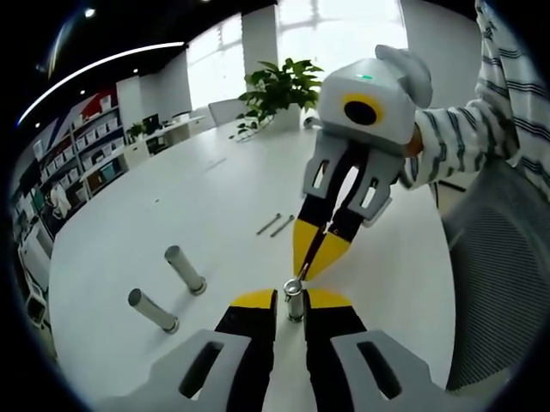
* **true distance the spot at [405, 279] to the spot at [154, 173]:** 749 millimeters
* **Distance (the spot at [333, 115], the spot at [208, 293]):** 218 millimeters
* **the spot at [154, 173] camera depth:** 524 millimeters
* **the spot at [175, 341] distance to camera:** 127 millimeters
* **the spot at [416, 291]/the spot at [393, 112] farther from lens:** The spot at [416, 291]
* **depth at the spot at [333, 115]:** 117 millimeters
* **depth of the spot at [208, 293]:** 181 millimeters
